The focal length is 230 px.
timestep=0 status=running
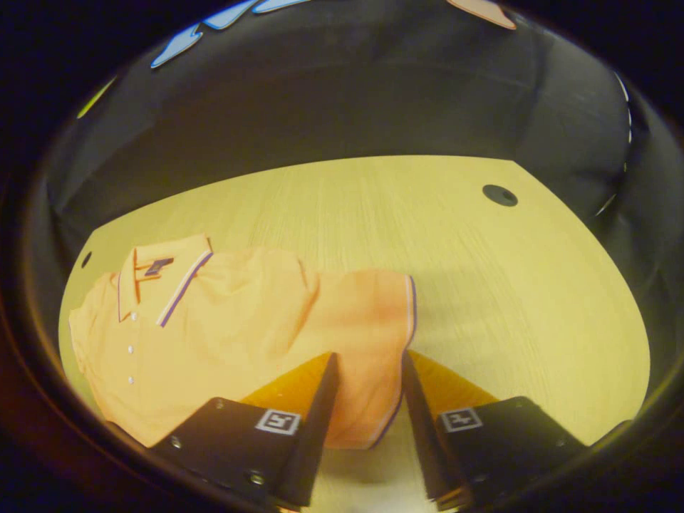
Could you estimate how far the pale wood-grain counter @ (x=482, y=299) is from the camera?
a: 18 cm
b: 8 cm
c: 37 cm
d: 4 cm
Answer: a: 18 cm
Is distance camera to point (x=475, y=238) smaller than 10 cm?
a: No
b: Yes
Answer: a: No
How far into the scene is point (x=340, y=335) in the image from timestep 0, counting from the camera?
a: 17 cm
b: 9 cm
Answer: a: 17 cm
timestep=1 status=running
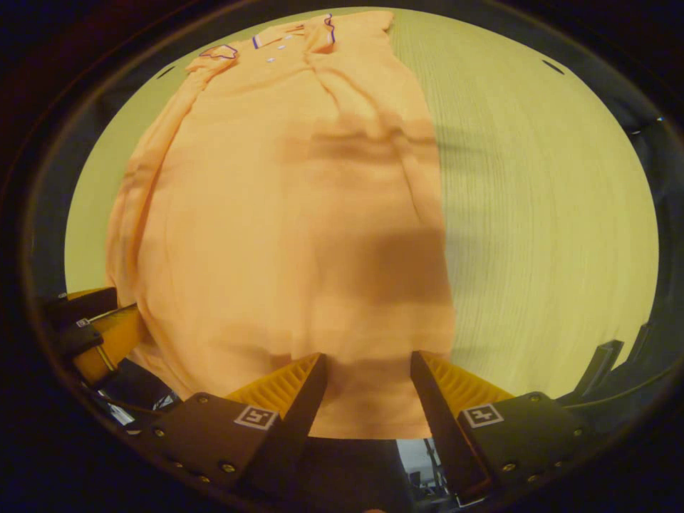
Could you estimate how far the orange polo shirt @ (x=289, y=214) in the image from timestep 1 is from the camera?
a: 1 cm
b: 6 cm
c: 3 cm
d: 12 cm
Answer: d: 12 cm
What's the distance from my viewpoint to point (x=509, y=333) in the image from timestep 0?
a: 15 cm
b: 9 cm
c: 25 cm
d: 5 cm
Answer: a: 15 cm
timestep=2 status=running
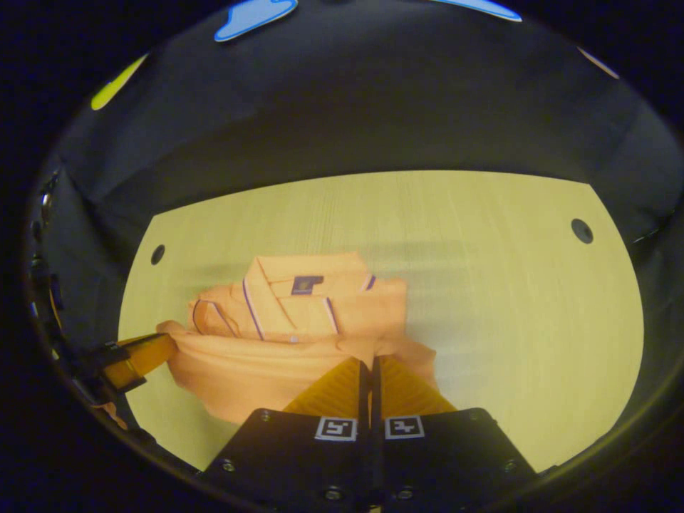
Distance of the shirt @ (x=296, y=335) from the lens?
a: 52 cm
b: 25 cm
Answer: b: 25 cm
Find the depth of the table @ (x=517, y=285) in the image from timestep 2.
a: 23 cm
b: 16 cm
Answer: a: 23 cm
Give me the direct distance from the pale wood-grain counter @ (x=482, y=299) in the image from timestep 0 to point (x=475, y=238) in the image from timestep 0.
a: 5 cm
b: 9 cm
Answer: b: 9 cm
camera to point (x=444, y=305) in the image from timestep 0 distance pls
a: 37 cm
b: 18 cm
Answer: b: 18 cm
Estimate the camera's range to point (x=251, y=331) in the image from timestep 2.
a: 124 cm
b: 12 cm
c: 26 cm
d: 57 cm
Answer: c: 26 cm
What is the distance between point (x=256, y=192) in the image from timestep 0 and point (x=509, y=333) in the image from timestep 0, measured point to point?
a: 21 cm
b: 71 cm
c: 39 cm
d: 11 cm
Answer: c: 39 cm
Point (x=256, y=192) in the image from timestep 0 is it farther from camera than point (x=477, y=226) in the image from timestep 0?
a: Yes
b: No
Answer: a: Yes
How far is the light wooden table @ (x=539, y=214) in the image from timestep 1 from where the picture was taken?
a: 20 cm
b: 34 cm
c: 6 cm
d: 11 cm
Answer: d: 11 cm
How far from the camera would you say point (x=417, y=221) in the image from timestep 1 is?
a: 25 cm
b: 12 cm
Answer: b: 12 cm
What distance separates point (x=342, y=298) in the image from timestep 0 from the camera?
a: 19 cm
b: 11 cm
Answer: a: 19 cm
